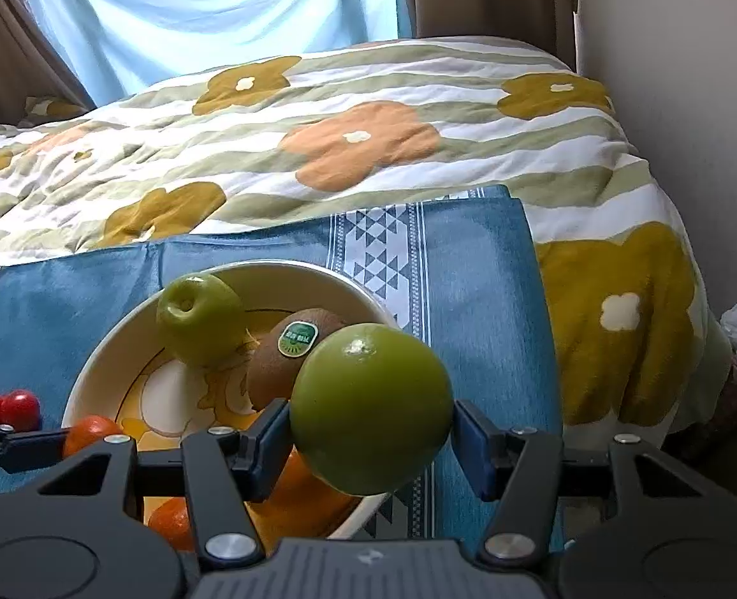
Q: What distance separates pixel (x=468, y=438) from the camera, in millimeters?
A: 116 millimeters.
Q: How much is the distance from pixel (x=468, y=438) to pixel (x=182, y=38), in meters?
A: 1.709 meters.
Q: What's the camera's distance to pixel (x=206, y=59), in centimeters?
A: 143.8 centimeters.
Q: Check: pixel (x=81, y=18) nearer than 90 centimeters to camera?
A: No.
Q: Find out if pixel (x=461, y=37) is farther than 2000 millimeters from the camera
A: No.
